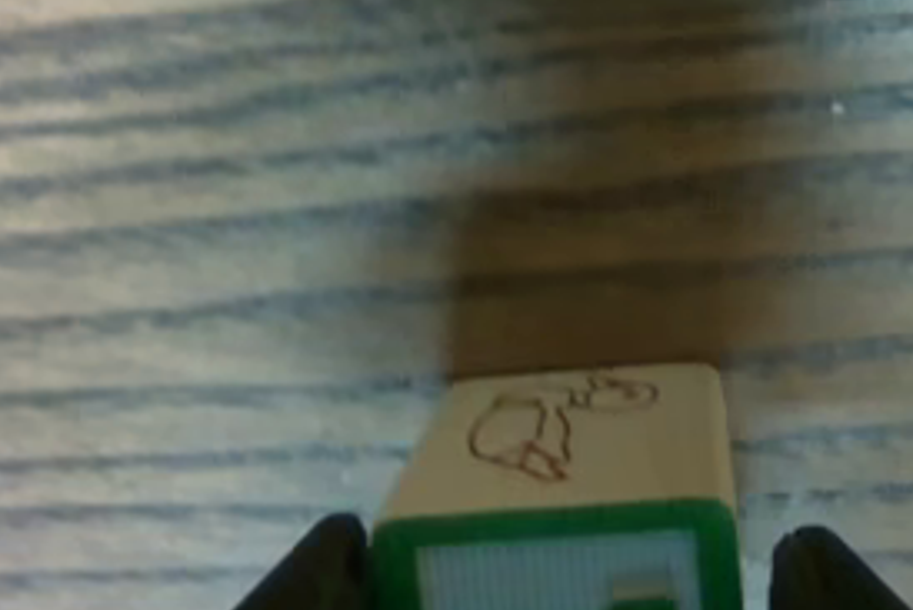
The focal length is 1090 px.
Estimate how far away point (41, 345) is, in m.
0.119
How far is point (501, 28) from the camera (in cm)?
11.0
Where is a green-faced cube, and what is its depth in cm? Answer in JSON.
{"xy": [558, 538], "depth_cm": 8.4}
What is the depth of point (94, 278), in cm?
11.7
